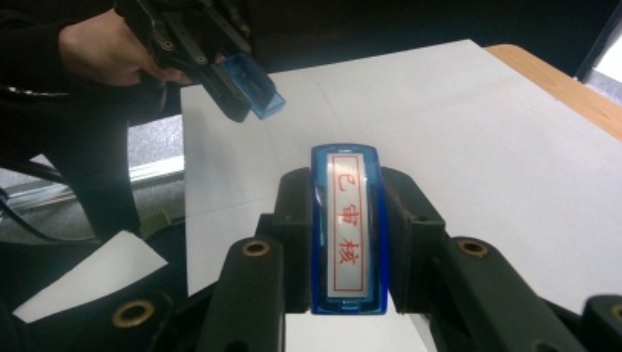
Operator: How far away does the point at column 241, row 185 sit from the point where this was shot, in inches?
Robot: About 14.3 in
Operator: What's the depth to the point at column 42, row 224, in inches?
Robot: About 50.5 in
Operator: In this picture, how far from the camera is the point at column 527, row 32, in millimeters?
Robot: About 1088 mm
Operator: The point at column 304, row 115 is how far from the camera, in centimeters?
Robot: About 44.7 cm
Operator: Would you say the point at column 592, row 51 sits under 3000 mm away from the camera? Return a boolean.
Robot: True
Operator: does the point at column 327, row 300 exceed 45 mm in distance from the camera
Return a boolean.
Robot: True
